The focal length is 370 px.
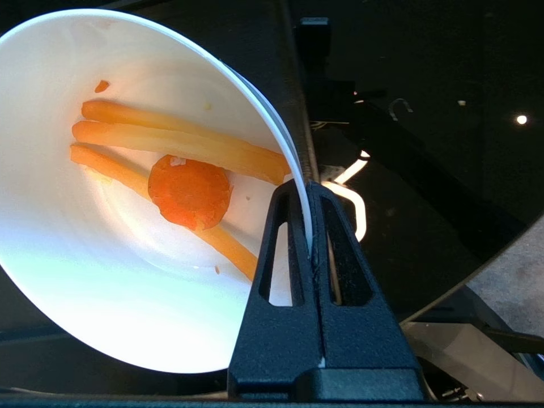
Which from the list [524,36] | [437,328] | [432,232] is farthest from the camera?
[437,328]

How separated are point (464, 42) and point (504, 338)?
1.764 ft

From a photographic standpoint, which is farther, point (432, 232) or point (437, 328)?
point (437, 328)

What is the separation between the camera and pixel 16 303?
347 mm

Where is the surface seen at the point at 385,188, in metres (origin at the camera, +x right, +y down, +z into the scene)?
(0.084, -0.011, 0.270)

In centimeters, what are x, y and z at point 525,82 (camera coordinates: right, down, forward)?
(16.3, -7.8, 23.2)

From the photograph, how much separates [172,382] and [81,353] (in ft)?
0.32

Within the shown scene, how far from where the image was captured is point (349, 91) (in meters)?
0.25

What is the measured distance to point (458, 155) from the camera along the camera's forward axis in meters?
0.26

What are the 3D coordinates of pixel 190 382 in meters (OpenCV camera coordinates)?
(-0.083, 0.182, 0.369)

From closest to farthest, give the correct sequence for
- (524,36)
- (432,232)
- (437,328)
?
(524,36)
(432,232)
(437,328)

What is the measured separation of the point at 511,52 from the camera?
0.23 m

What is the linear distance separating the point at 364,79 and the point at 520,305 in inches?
31.96

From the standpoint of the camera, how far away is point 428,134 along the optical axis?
25.1 cm

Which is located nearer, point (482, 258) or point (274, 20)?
point (274, 20)

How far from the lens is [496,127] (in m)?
0.24

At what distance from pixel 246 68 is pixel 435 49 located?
12.2 cm

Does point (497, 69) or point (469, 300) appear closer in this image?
point (497, 69)

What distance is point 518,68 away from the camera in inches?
9.02

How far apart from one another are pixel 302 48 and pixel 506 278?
0.78 m

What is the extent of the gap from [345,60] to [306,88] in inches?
1.22

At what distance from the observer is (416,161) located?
0.851ft

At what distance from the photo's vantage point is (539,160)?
0.25m
